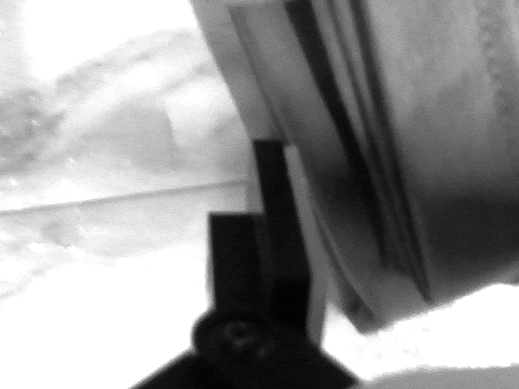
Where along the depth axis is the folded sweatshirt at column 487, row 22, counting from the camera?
0.144 metres.
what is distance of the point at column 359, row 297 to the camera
0.168 metres.
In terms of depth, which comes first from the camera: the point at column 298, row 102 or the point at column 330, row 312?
The point at column 298, row 102.
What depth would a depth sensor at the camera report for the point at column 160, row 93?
0.171 metres.
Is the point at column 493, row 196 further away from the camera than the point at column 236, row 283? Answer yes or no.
Yes.
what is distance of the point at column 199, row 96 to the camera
0.173 metres.
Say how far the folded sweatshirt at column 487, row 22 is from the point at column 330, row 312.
0.069 metres.
